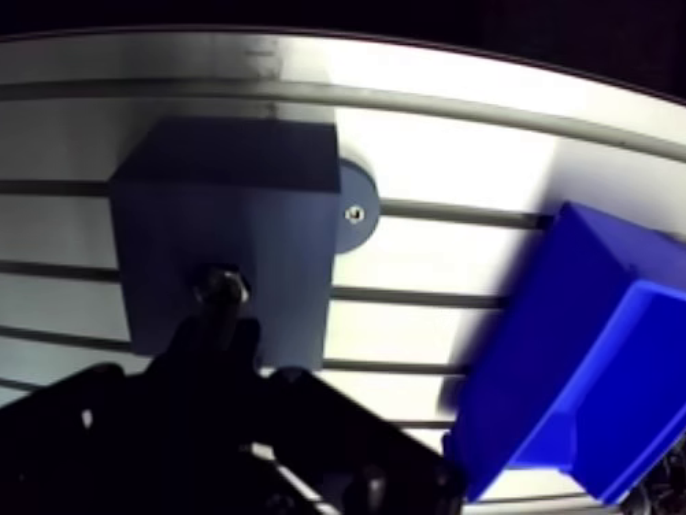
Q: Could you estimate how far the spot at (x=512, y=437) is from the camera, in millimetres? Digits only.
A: 228
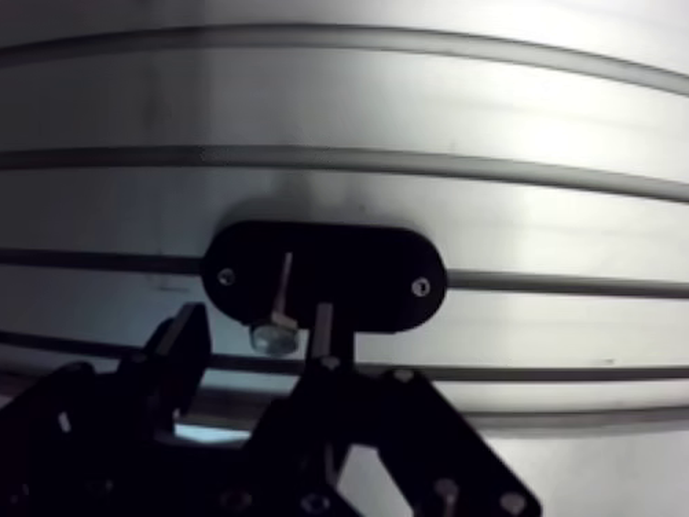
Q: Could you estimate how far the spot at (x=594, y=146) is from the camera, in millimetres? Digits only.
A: 203
